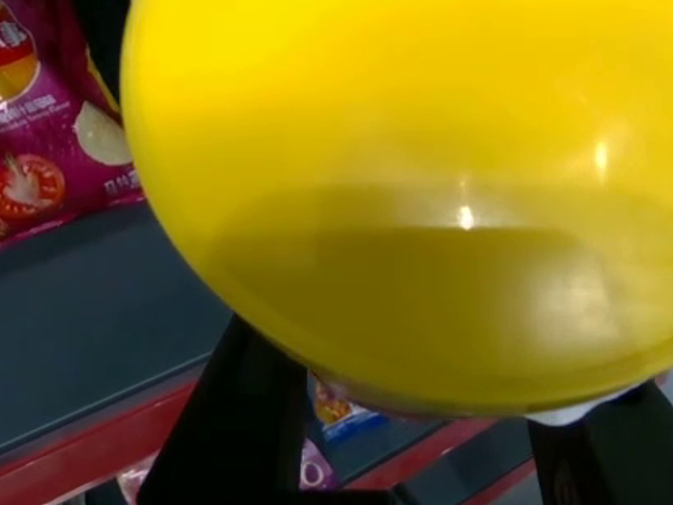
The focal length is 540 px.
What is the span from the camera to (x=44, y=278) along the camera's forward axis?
38.6 centimetres

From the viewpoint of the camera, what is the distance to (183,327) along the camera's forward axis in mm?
350

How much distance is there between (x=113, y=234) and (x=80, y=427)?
15.2 cm

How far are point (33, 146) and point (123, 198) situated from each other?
73 millimetres

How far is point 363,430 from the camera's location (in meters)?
0.718

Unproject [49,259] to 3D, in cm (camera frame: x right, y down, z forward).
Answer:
(-20.7, 0.5, 39.7)

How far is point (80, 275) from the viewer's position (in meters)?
0.386

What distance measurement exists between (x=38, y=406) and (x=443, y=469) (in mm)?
925

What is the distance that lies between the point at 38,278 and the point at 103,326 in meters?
0.072

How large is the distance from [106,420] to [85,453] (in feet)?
0.078

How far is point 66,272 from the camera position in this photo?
1.272 feet

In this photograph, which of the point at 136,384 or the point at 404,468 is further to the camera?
the point at 404,468

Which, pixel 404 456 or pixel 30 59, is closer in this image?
pixel 30 59

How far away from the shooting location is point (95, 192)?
404mm

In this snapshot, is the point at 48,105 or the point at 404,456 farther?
the point at 404,456

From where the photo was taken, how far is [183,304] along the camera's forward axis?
0.362 m

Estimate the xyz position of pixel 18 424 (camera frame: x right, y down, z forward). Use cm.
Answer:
(-18.3, 9.9, 31.5)

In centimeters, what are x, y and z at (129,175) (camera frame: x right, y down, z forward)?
(-15.5, -5.8, 41.3)

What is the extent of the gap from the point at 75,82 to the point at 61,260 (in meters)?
0.130

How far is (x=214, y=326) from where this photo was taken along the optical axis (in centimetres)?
34.8

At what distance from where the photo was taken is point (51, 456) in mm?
307
